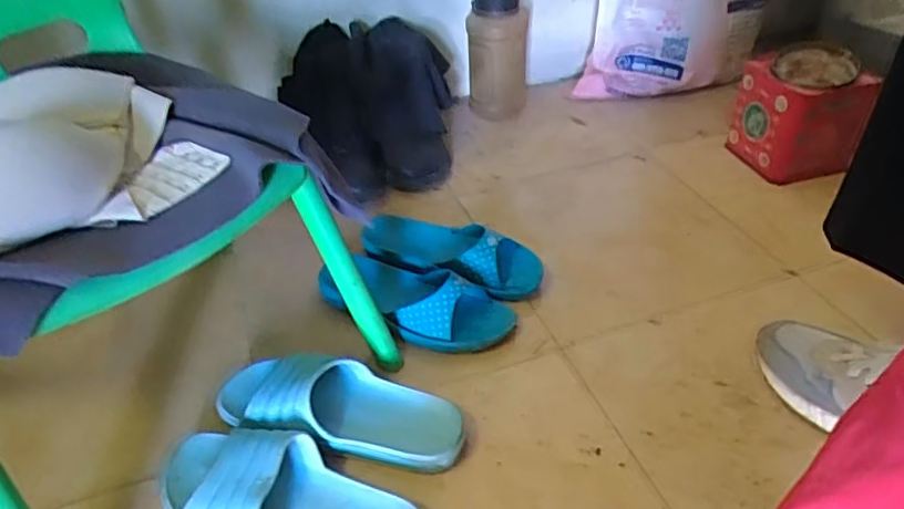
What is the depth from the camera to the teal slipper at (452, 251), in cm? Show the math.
Opposite edges: (365, 227), (541, 285)
Actual size across the line of sight: about 21.5 cm
Size in pixels = sqrt((541 - 365)^2 + (285 - 227)^2) = 185 px
Focal length: about 650 px
Distance = focal length * actual size / size in pixels = 650 * 21.5 / 185 = 75.5 cm
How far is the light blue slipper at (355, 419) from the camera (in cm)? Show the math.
Opposite edges: (224, 383), (465, 441)
Actual size across the line of sight: about 22.1 cm
Size in pixels = sqrt((465 - 224)^2 + (441 - 383)^2) = 248 px
Distance = focal length * actual size / size in pixels = 650 * 22.1 / 248 = 57.9 cm
